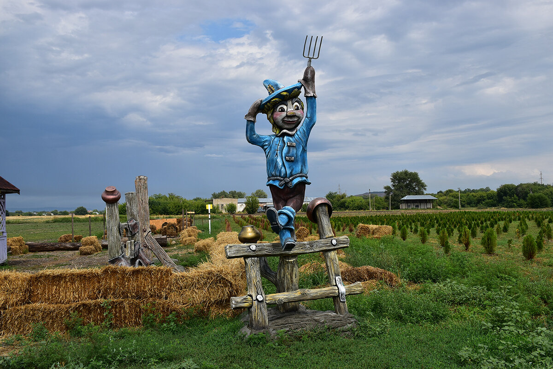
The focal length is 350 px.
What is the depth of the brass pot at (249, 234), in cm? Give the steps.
Edge pixels: (238, 235), (261, 235)
Physical size ≈ 34.2 cm
Apparent size = 261 − 238 = 23 px
Distance = focal length × physical size / apparent size = 350 × 34.2 / 23 = 520.4 cm
